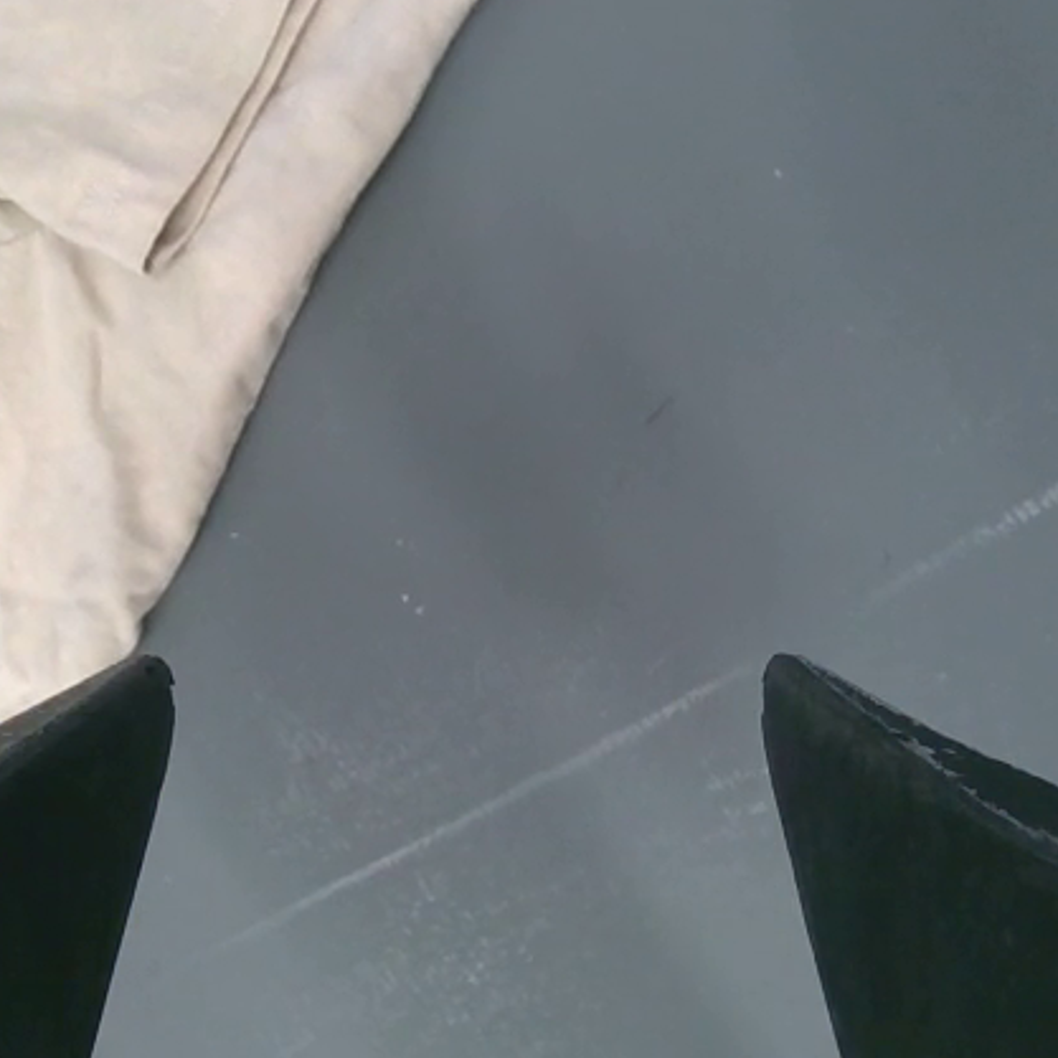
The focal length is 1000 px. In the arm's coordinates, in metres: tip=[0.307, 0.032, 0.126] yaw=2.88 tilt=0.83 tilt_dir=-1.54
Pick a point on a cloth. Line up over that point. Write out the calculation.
Cloth: pixel (19, 178)
Going straight down, the gripper lands at: (600, 585)
Gap right in the picture ≈ -0.149 m
Gap up in the picture ≈ 0.104 m
Picture right, in the arm's axes = (cos(yaw), sin(yaw)) = (cos(2.88), sin(2.88)) = (-0.966, 0.259)
Picture up, in the arm's axes = (-sin(yaw), cos(yaw)) = (-0.259, -0.966)
Move = gap right × picture right + gap up × picture up = -0.149 × (-0.966, 0.259) + 0.104 × (-0.259, -0.966) = (0.117, -0.139) m
Goal = tip + move = (0.307, 0.032) + (0.117, -0.139) = (0.424, -0.107) m
Distance to move = √(0.117² + (-0.139)²) = 0.182 m
Already lined up (within 0.02 m)? 0.182 ≥ 0.02, so no
